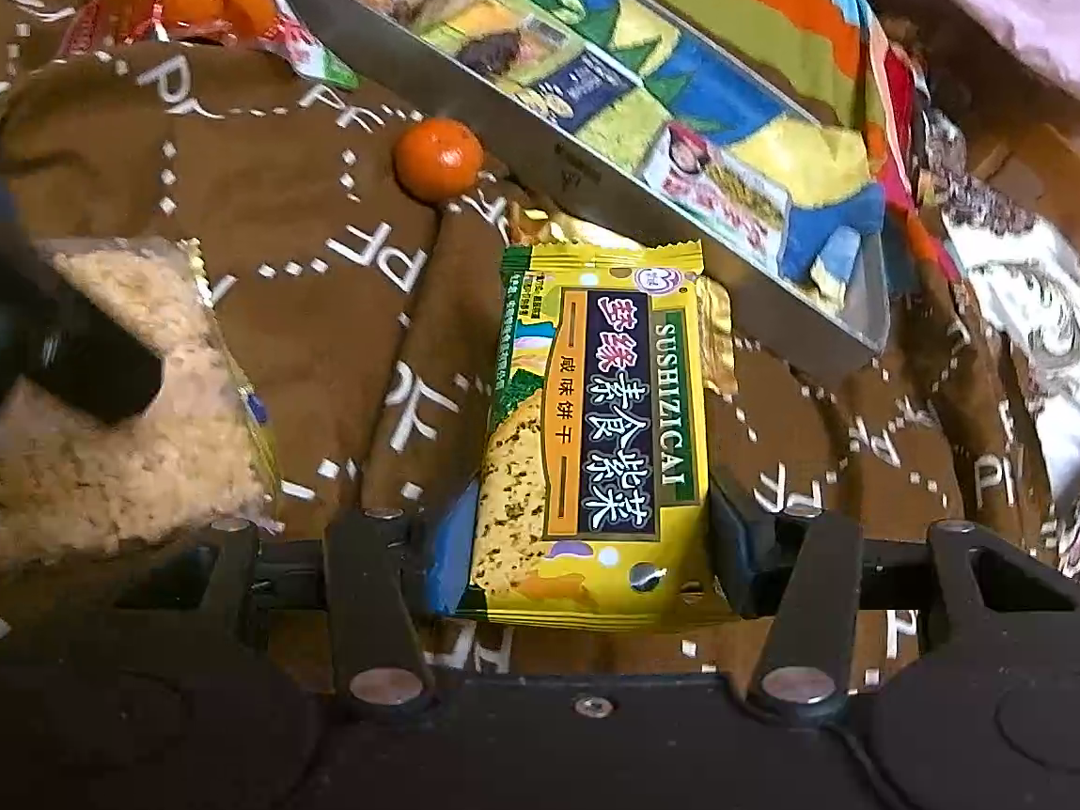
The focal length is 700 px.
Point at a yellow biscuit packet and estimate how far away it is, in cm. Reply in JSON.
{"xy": [593, 465], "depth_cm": 13.7}
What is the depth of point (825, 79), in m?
0.588
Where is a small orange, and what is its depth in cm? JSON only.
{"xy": [436, 156], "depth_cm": 26.2}
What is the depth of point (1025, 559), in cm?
7.7
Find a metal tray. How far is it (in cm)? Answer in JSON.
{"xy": [828, 347], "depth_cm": 31.7}
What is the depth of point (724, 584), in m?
0.110
